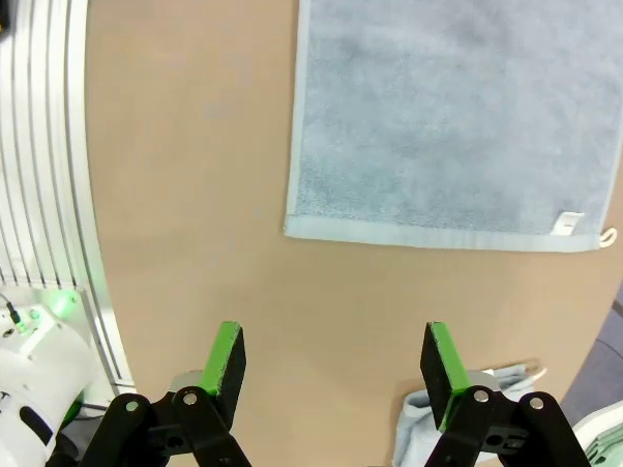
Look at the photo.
closer to camera (the point at <386, 159> vs the folded towel @ <412, 435>) ... point at <386, 159>
closer to camera (the flat towel @ <458, 111> vs the point at <148, 376>) ... flat towel @ <458, 111>
closer to camera (the point at <116, 194> vs the point at <335, 382>) ... point at <116, 194>
the point at <280, 54> depth (from camera) (millimetres) ... 248
spatial distance the folded towel @ <412, 435> to the flat towel @ <458, 111> (millimetres) ... 363
distance from camera to the point at <417, 60> (millimetres) ... 255
